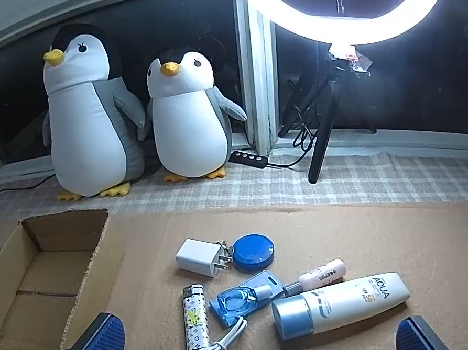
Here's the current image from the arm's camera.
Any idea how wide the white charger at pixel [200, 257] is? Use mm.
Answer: 38 millimeters
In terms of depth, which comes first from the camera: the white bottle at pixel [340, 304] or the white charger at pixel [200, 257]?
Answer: The white bottle
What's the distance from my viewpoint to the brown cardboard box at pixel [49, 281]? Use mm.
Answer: 367 millimeters
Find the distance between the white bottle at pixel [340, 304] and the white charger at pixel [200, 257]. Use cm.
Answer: 16.5 centimeters
